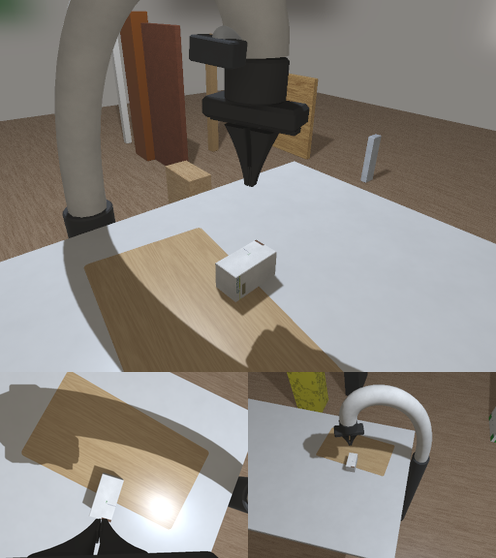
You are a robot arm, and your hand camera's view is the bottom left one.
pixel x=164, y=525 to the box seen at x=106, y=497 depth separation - 5.8 cm
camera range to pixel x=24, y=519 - 29.7 cm
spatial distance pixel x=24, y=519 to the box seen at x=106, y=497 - 18.6 cm
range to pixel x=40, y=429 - 30.0 cm
